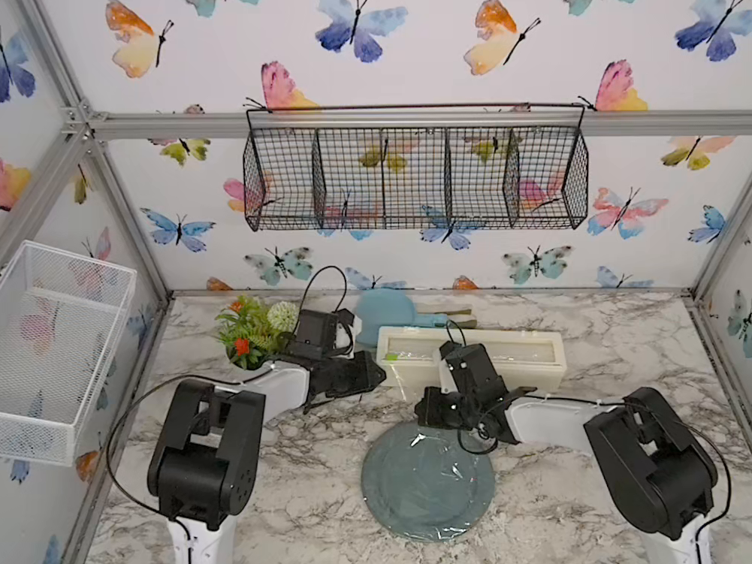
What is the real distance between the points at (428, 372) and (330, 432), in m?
0.21
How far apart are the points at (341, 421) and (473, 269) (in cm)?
45.2
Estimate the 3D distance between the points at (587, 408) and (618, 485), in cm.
9.6
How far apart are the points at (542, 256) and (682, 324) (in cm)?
32.1
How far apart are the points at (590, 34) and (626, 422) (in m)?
0.61
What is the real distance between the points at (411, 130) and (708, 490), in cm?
69.5
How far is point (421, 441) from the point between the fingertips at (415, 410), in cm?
7.2
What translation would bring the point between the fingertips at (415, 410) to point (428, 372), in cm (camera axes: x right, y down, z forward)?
2.3, -6.8, -0.9
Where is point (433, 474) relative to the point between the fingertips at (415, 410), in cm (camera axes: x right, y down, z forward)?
2.7, 9.6, -8.8
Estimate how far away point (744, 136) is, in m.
0.99
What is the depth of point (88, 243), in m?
1.01
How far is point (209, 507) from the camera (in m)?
0.56
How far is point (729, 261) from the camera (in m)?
1.17
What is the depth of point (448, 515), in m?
0.90
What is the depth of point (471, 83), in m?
0.92
